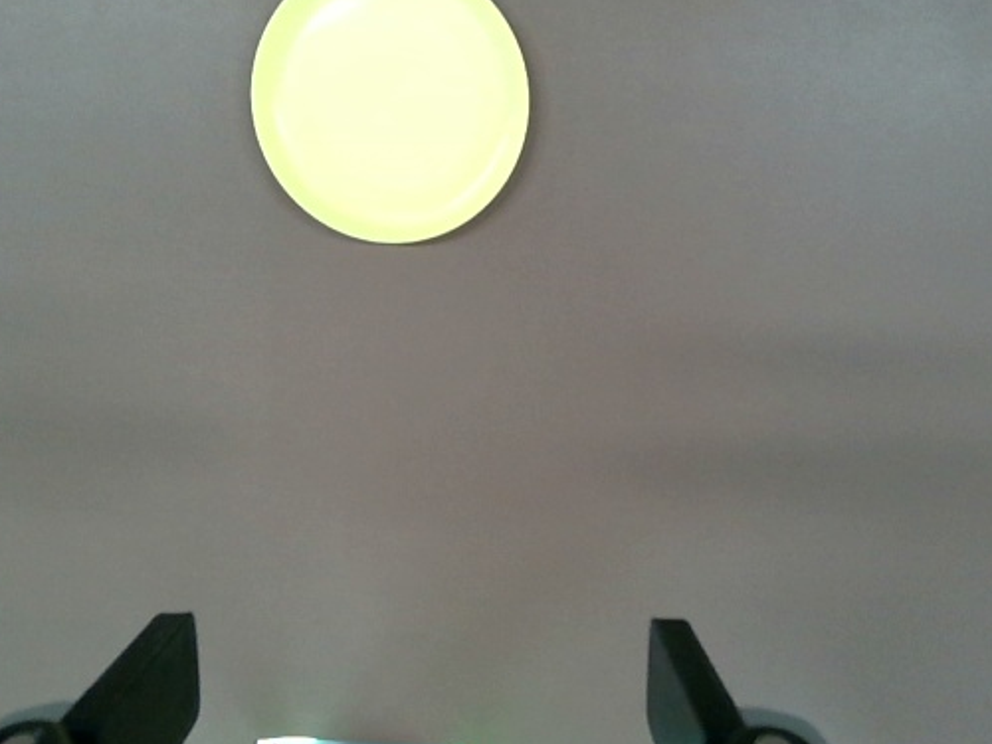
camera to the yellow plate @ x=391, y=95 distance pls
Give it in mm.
The camera sees the yellow plate at a depth of 520 millimetres.

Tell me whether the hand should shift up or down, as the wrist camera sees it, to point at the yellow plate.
Pointing the TCP at the yellow plate means moving it in the image up.

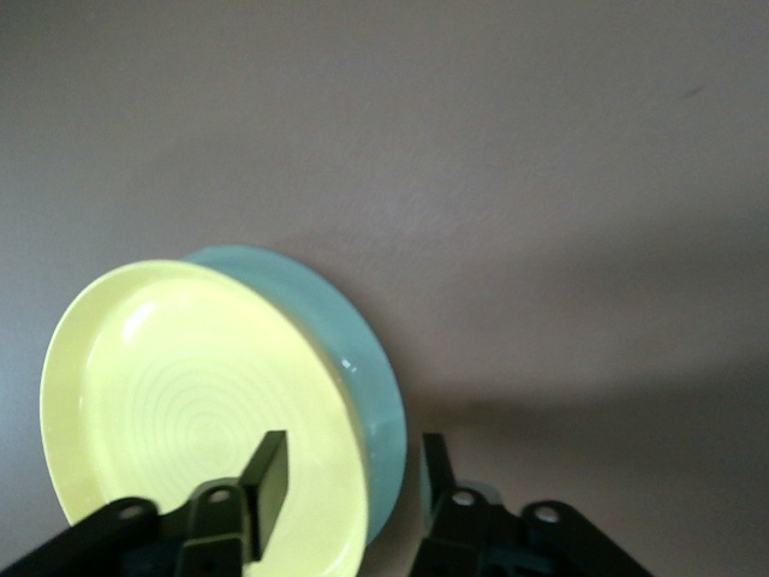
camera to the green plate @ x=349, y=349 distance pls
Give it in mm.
The camera sees the green plate @ x=349, y=349 at a depth of 216 millimetres.

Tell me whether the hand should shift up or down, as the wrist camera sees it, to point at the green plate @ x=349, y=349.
Pointing the TCP at the green plate @ x=349, y=349 means moving it in the image up.

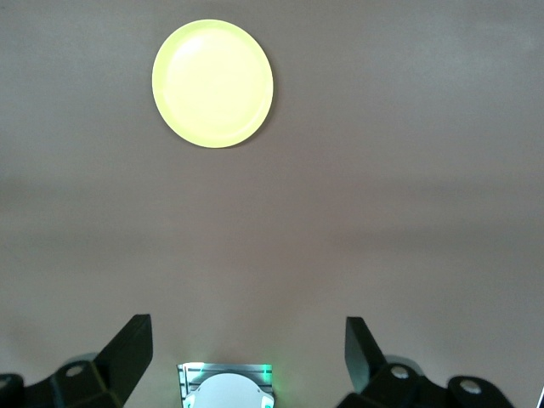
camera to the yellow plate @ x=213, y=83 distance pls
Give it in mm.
The camera sees the yellow plate at a depth of 511 millimetres.

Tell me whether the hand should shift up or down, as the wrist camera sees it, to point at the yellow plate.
Pointing the TCP at the yellow plate means moving it in the image up.

